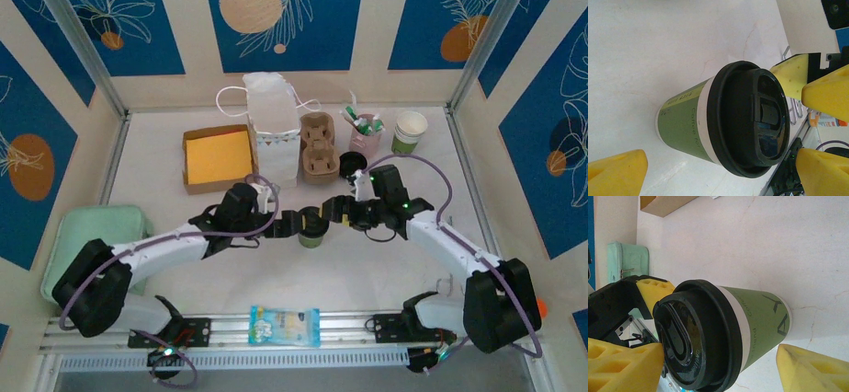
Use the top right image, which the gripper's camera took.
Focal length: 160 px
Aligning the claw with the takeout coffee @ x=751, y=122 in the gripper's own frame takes 0.02 metres to the right and 0.02 metres up.
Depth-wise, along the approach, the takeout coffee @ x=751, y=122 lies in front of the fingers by 0.01 metres.
